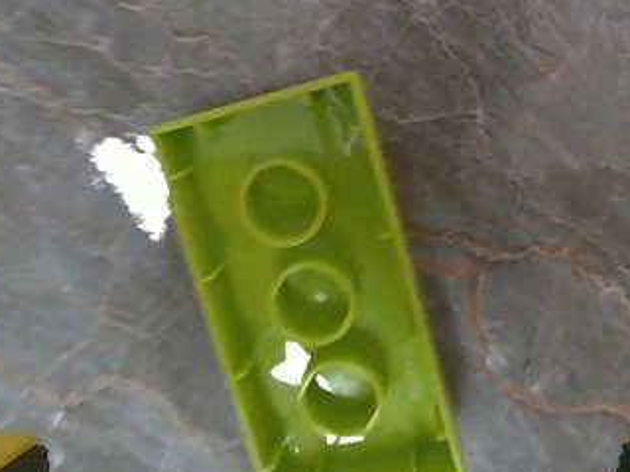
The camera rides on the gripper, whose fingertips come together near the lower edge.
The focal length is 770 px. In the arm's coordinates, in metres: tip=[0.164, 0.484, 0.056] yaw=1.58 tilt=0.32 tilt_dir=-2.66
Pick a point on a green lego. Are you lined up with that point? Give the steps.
Green lego: pixel (290, 229)
Spot straight below the gripper: (354, 379)
Gap right in the picture ≈ -0.010 m
Gap up in the picture ≈ 0.023 m
Picture right, in the arm's axes = (cos(yaw), sin(yaw)) = (cos(1.58), sin(1.58)) = (-0.009, 1.000)
Picture up, in the arm's axes = (-sin(yaw), cos(yaw)) = (-1.000, -0.009)
Move = gap right × picture right + gap up × picture up = -0.010 × (-0.009, 1.000) + 0.023 × (-1.000, -0.009) = (-0.023, -0.010) m
Target = tip + move = (0.164, 0.484) + (-0.023, -0.010) = (0.141, 0.474) m
Distance to move = √((-0.023)² + (-0.010)²) = 0.025 m
Lined up (within 0.02 m)? 0.025 ≥ 0.02, so no
